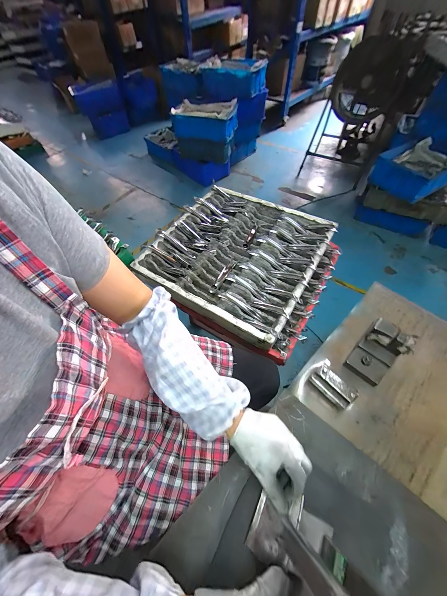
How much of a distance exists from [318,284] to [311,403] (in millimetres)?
505

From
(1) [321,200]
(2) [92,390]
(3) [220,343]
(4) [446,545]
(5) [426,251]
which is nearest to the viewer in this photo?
(2) [92,390]

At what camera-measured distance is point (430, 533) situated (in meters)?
0.314

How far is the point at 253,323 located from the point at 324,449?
33.0 cm

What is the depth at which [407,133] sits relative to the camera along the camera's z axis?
1597mm

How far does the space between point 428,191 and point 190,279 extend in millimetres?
1557

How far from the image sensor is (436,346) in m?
0.457

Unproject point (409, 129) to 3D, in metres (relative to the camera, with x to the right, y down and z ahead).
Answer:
(1.317, -1.194, 1.574)

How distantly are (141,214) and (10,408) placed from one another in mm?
1934

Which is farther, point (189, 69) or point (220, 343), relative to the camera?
point (189, 69)

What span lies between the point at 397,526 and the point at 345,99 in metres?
2.755

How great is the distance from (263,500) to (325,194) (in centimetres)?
212.0

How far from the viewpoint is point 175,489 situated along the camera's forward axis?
0.376m

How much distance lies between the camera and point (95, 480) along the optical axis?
0.334 m

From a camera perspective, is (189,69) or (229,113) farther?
(189,69)

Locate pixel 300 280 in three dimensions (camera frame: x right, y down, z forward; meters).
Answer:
(0.237, -0.054, 0.689)

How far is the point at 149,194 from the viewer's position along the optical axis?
203.5 centimetres

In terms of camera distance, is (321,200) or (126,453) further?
(321,200)

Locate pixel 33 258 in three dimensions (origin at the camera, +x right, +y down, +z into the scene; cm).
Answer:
(-17.5, -3.6, 20.5)

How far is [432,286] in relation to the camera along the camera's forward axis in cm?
140.3

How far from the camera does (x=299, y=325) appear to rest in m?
0.741

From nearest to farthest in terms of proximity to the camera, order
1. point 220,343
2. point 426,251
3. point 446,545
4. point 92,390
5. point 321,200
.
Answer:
1. point 92,390
2. point 446,545
3. point 220,343
4. point 426,251
5. point 321,200

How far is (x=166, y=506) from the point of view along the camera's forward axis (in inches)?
14.42
